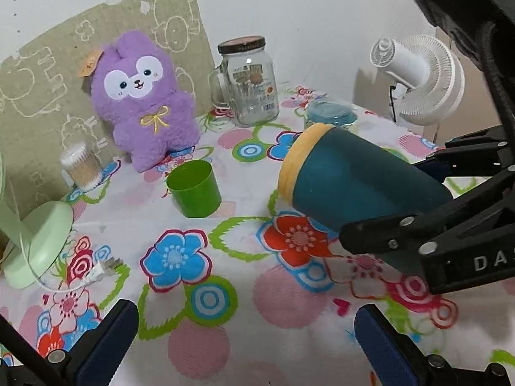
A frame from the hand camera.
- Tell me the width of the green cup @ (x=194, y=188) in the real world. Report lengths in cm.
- 4.9 cm.
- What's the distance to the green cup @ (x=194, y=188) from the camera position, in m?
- 0.258 m.
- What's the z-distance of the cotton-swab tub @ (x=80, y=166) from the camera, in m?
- 0.354 m.
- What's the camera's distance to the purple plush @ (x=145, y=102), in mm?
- 321 mm.
